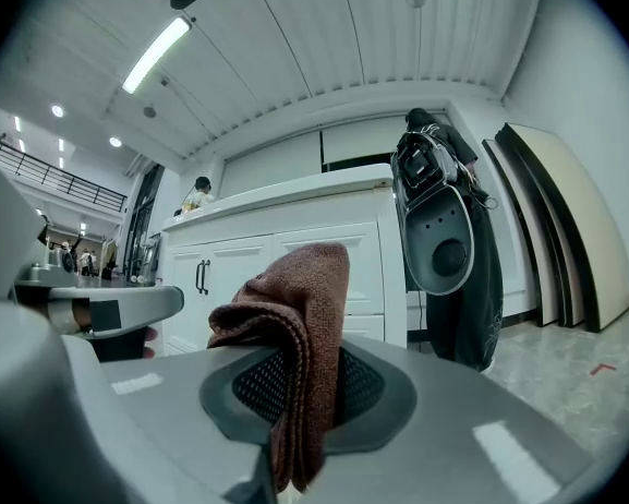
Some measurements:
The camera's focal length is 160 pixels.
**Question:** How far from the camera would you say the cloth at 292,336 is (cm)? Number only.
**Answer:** 7.0

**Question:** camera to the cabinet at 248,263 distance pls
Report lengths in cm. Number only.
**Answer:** 48.7

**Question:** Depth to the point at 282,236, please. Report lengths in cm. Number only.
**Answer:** 45.8

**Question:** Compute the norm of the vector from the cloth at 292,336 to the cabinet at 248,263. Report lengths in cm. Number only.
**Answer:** 46.1

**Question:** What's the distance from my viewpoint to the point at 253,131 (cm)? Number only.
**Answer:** 208.7

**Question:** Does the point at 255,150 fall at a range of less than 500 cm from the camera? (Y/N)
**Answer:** Y

